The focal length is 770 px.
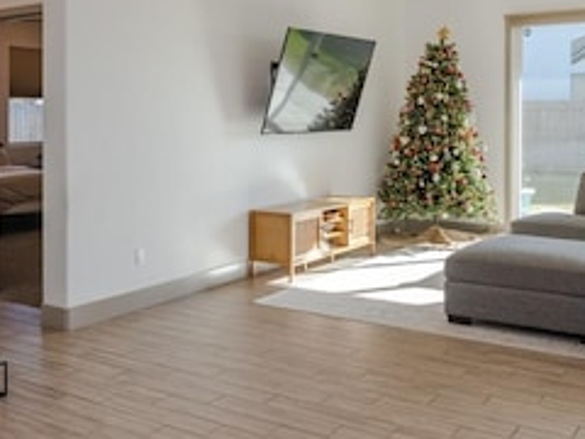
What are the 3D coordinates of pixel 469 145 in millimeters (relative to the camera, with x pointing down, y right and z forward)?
(-839, 1875, 8620)

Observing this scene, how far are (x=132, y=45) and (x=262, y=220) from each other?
81.8 inches

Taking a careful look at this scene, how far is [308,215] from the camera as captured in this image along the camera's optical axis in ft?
22.2

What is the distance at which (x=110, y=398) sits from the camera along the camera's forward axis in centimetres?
389

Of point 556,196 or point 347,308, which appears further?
point 556,196

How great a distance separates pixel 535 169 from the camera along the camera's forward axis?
9.22 meters

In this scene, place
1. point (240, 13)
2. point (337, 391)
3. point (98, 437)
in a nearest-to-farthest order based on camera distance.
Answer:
point (98, 437) → point (337, 391) → point (240, 13)

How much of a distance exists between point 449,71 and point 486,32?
924 millimetres

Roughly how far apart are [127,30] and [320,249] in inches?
113

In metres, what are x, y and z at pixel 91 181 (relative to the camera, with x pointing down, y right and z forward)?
(-0.26, -1.36, 5.07)

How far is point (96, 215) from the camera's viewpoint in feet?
16.9

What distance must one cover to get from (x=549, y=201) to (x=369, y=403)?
5.91 meters

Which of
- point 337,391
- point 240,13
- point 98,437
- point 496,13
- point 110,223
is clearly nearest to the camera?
point 98,437

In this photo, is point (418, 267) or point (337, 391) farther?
point (418, 267)

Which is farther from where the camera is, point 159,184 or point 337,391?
point 159,184

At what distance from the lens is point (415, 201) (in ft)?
28.2

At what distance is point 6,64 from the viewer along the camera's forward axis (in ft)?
24.5

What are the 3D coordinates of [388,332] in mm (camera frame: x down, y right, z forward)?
(709, 596, 5243)

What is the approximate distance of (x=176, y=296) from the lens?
5.94m

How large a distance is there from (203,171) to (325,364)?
219 centimetres

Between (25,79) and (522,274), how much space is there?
6008mm

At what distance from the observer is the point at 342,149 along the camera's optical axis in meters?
8.37

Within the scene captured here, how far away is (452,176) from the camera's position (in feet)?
27.9
